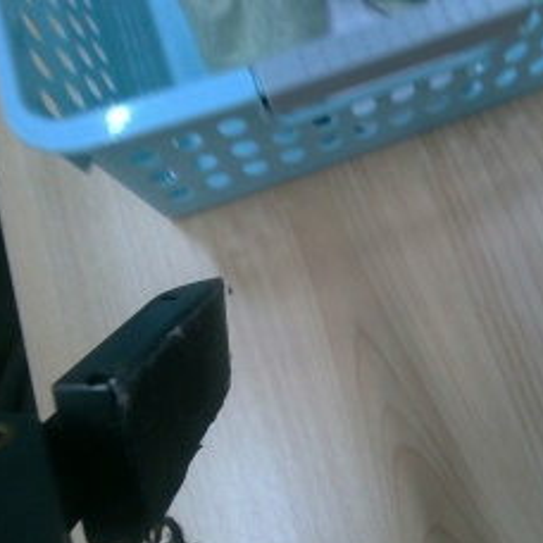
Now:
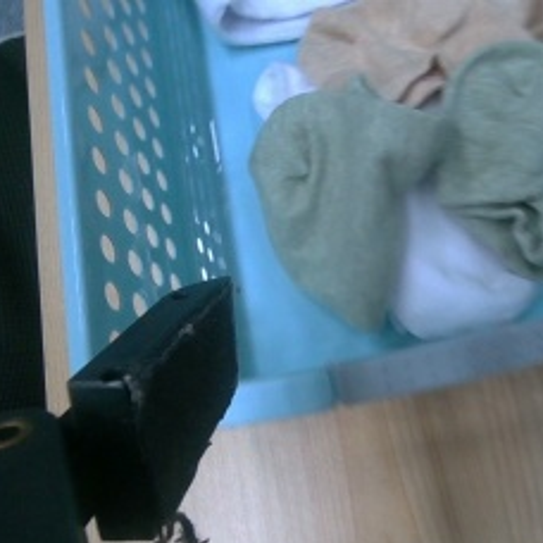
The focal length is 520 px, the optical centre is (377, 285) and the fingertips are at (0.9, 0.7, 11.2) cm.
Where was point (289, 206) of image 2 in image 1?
[212, 5]
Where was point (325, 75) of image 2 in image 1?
out of view
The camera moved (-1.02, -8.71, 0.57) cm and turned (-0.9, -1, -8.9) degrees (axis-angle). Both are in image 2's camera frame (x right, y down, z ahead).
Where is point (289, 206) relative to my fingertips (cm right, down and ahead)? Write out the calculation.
Match in image 1: (212, 5)
Lens distortion: small
With the camera's turn undone = (212, 5) rotated by (0.9, 1, 8.9) degrees = (266, -26)
Shift in y = -26 − 206 = -232 px
Pixels from centre = -26 − 285 = -311 px
Depth = (focal length × move down − pixels from centre × move ahead) / shift = (520 × (-8.71) − (-311) × 0.57) / (-232) = (-4529.2 − (-177.27)) / (-232) = -4351.93 / (-232) = 18.8 cm
Right of the camera = (x − centre x) × depth / focal length = (289 − 377) × 18.8 / 520 = -3.2 cm
Down from the camera = (y − centre y) × depth / focal length = (206 − 285) × 18.8 / 520 = -2.9 cm
Offset = (right, down, depth) − fingertips = (-3.2, -2.9, 18.8) − (0.9, 0.7, 11.2) = (-4.1, -3.6, 7.6) cm
Between the fingers? no
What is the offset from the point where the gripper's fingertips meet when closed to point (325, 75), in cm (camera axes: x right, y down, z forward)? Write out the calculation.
Match in image 1: out of view, so can't triangulate
Depth ≈ 21.9 cm
Right of the camera = (x − centre x) × depth / focal length = (325 − 377) × 21.9 / 520 = -2.2 cm
Down from the camera = (y − centre y) × depth / focal length = (75 − 285) × 21.9 / 520 = -8.8 cm
Offset = (right, down, depth) − fingertips = (-2.2, -8.8, 21.9) − (0.9, 0.7, 11.2) = (-3.1, -9.5, 10.7) cm
Between the fingers? no
